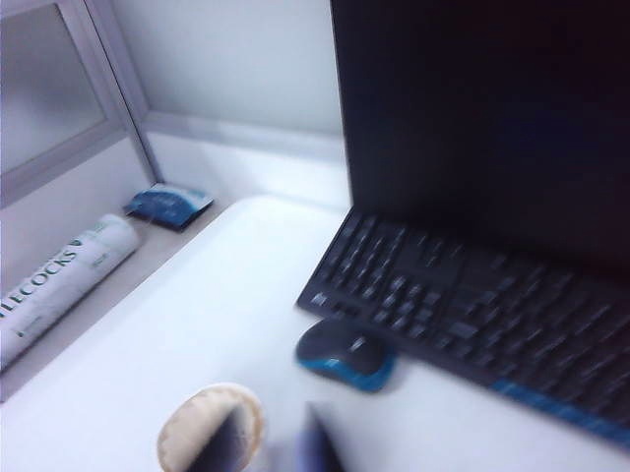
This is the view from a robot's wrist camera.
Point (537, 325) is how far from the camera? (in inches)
Roughly 15.6 in from the viewpoint.
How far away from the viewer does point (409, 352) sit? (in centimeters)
Somewhere near 41.8 cm.
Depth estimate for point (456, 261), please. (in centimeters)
It's roughly 45.3 cm from the lens.
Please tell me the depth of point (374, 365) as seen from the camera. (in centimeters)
I'd say 39.7 cm.
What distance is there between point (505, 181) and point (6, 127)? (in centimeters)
It's about 61.8 cm.
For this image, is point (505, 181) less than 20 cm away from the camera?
no
